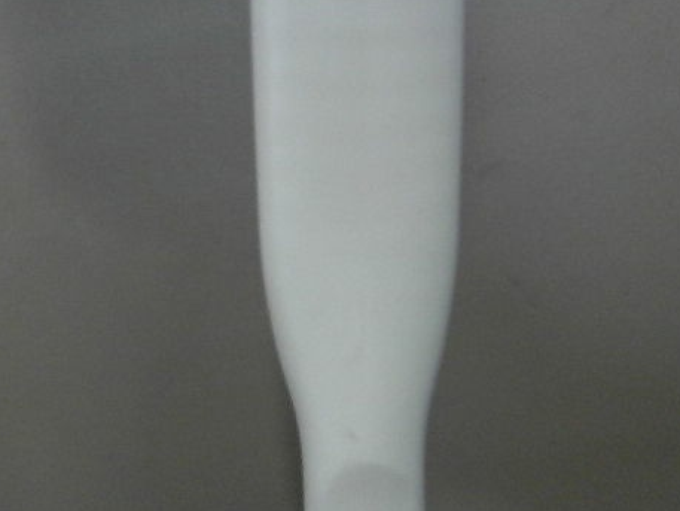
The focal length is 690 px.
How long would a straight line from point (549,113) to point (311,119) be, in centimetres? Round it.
24

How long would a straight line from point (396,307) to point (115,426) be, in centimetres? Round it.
27

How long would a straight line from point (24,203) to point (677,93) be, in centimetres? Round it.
32

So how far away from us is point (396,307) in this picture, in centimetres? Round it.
13

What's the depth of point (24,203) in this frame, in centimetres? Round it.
34

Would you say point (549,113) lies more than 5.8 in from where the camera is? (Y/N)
Y

